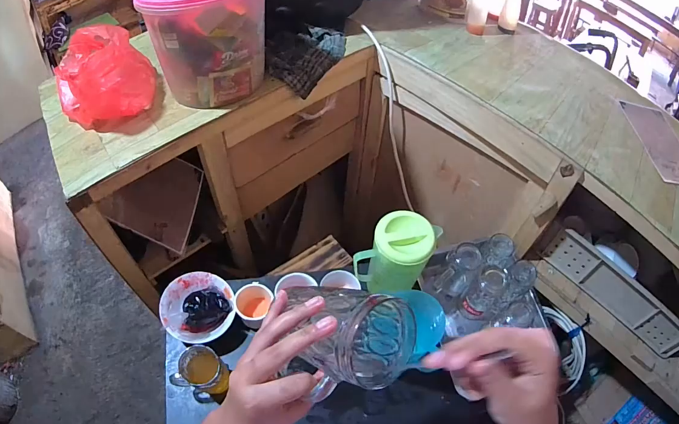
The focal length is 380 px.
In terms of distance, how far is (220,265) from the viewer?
3.320 feet

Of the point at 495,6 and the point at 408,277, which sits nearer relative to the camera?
the point at 408,277

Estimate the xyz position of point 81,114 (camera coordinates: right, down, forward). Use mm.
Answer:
(-524, -184, 612)

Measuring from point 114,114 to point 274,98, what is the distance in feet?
1.148

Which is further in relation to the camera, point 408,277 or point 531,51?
point 531,51

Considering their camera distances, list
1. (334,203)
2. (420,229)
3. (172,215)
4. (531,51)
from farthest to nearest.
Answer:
(334,203) → (531,51) → (172,215) → (420,229)

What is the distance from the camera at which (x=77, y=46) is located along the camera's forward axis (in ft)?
2.112

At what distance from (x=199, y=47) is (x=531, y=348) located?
2.092 feet

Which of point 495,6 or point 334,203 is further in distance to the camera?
point 334,203

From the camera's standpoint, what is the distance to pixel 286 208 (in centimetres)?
114.0

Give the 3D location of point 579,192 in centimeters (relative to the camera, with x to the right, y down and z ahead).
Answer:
(68.0, -2.9, 89.8)

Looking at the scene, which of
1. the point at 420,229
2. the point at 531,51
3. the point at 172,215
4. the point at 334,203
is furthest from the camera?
the point at 334,203

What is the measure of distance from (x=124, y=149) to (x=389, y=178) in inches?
30.98

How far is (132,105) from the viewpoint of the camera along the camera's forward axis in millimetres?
677

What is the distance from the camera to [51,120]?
66.3cm

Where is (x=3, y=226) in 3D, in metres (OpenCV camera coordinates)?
(-1.948, 0.180, 1.541)

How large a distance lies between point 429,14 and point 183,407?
1216 millimetres

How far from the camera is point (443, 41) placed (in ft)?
2.982

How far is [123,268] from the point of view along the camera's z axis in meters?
0.712

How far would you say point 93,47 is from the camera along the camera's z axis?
664 millimetres

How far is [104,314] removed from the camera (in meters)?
1.474

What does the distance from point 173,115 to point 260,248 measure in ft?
1.983

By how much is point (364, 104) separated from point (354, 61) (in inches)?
6.86
